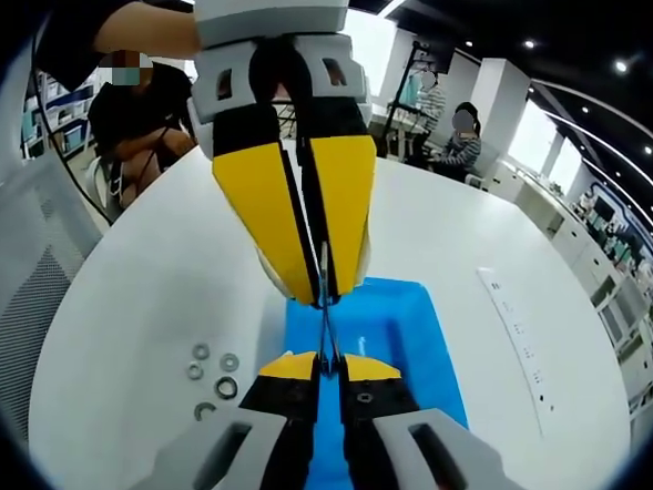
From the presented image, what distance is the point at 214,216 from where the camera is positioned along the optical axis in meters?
0.29

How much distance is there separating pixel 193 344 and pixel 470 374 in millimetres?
270

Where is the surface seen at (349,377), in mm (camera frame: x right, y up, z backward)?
(9, -54, -84)

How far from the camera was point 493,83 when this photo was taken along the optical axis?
2.32 meters

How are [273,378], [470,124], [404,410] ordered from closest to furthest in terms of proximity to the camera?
[404,410] < [273,378] < [470,124]

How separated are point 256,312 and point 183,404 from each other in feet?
0.36

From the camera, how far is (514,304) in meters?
0.28

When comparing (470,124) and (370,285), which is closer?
(370,285)

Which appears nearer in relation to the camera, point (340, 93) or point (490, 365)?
point (340, 93)

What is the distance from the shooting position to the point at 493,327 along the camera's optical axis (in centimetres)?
23.7

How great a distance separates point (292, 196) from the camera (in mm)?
62

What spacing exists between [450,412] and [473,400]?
3.21 inches

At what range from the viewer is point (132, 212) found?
26.2 cm

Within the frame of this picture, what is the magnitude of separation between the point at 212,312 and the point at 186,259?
0.253 feet

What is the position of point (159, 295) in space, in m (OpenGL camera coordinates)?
(-0.166, -0.049, -0.185)

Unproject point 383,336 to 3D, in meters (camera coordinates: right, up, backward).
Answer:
(0.054, -0.087, -0.207)

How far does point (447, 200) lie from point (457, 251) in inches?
8.80

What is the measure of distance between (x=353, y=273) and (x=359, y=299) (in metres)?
0.15

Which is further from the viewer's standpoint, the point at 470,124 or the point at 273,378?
the point at 470,124

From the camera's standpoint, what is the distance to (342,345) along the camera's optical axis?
0.19m

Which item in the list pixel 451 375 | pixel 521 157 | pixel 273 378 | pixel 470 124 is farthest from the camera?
pixel 521 157

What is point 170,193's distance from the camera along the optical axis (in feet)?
1.04

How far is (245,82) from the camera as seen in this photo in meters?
0.07
